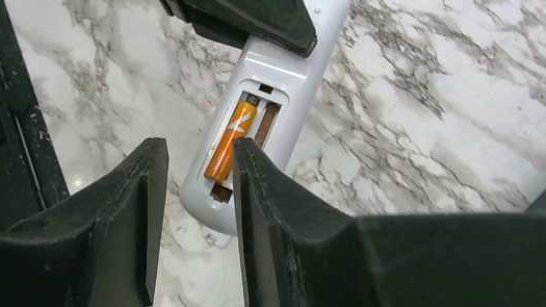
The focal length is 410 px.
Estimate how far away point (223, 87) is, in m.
0.461
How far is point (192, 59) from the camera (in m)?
0.483
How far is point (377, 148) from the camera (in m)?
0.413
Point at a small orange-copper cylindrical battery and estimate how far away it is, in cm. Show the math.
Position in the image: (218, 169)
Opposite edges: (212, 180), (254, 96)
Size in the image = sqrt((254 - 212)^2 + (180 - 96)^2) = 94 px
Real size ≈ 4.7 cm
Depth = focal length * real size / size in the image = 410 * 4.7 / 94 = 20.5 cm
